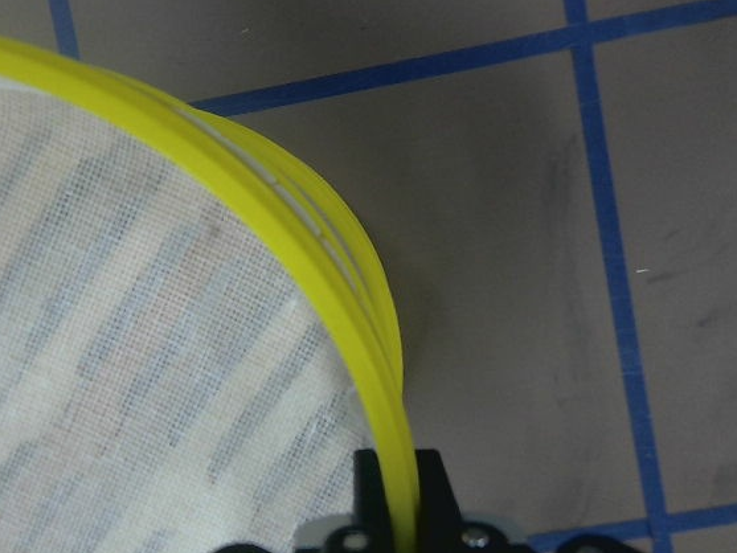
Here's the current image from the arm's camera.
camera depth of the spot at [502, 62]: 26.8 cm.
distance from camera to the spot at [435, 431]: 28.4 cm.
viewer distance to the spot at [143, 408]: 16.9 cm.
the spot at [70, 109] range from camera: 14.5 cm.
